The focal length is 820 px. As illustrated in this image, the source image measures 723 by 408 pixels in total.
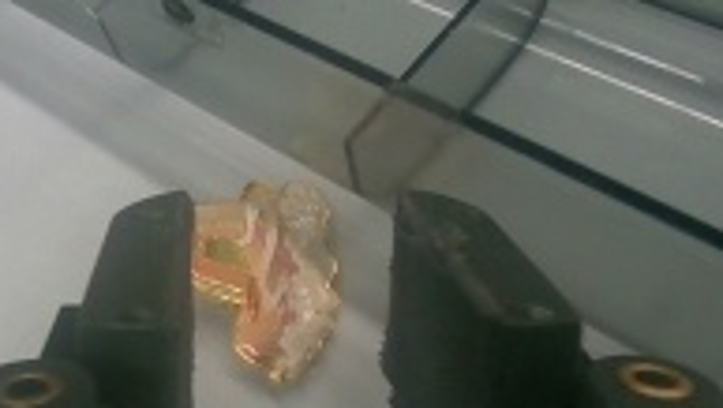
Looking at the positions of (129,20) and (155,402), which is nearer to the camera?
(155,402)

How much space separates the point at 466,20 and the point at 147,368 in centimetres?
8.5

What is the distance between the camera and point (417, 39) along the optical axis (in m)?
0.165

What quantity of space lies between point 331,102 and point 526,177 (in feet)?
0.104

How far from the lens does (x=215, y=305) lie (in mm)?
138

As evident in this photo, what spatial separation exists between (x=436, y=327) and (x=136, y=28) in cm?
8.5

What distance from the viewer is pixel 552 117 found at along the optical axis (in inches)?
5.98

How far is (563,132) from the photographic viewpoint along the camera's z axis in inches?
5.91

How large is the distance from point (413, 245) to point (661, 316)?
0.129 feet

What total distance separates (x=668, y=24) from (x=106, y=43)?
10.3 centimetres

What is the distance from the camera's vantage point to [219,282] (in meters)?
0.133

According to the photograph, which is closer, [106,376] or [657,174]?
[106,376]

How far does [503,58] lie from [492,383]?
92 mm

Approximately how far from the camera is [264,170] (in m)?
0.154

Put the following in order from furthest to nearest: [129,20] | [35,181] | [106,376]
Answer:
1. [35,181]
2. [129,20]
3. [106,376]

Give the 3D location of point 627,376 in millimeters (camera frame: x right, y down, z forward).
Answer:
(23, 15, 74)

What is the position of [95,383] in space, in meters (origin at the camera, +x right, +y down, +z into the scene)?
(-0.023, 0.016, 0.069)

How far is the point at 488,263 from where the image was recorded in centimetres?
8.2

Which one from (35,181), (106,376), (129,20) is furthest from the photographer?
(35,181)

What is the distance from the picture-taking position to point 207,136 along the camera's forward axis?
6.34 inches

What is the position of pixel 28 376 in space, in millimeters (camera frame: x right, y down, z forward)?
(-29, 15, 67)

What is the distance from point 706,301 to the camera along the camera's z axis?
0.322 feet

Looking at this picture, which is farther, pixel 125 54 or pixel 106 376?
pixel 125 54
